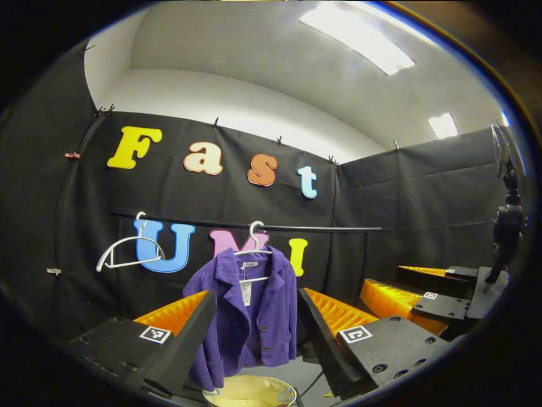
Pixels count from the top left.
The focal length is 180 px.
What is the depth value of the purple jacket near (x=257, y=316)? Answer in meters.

Its depth is about 0.455 meters.

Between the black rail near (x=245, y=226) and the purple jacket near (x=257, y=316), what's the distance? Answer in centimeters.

About 32.8 centimeters.

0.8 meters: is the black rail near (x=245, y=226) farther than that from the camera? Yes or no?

No

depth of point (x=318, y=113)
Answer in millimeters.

Roughly 2177 millimeters from the viewpoint.

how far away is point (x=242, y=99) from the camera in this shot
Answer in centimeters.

180.4 centimeters.

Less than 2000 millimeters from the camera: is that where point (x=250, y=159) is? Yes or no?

Yes

